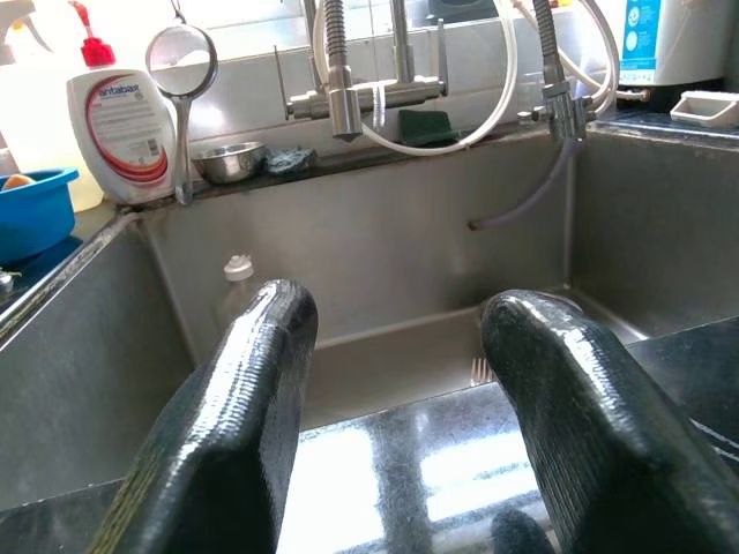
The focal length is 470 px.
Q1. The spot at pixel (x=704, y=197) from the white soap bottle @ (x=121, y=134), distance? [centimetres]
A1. 56.2

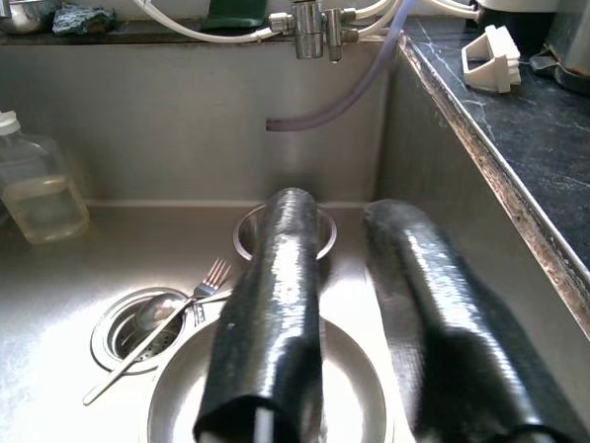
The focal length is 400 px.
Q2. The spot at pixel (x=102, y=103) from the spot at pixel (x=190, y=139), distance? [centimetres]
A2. 11.1

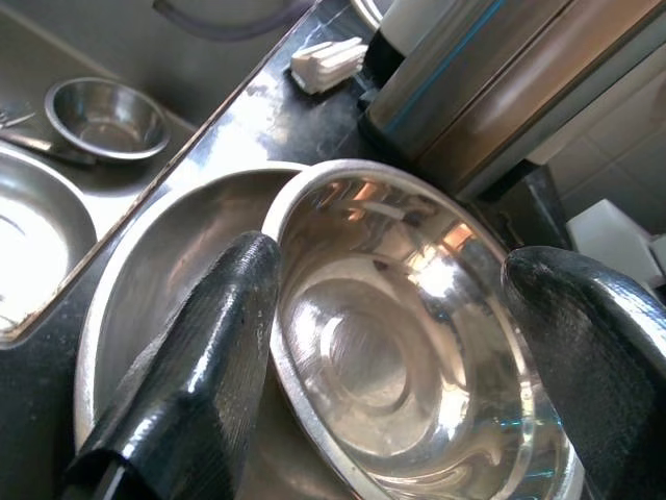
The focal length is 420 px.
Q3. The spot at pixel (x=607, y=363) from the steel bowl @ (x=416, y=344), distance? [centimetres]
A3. 13.3

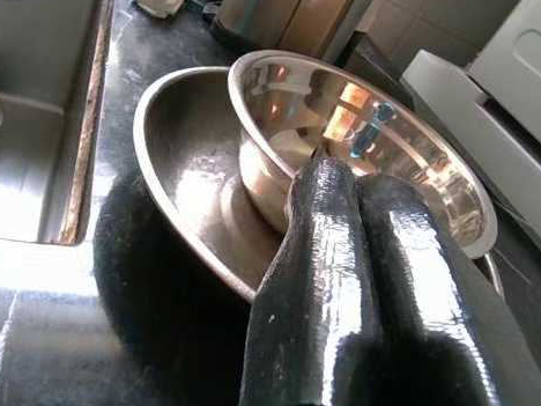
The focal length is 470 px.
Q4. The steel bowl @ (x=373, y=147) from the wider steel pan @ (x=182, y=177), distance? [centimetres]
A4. 11.6

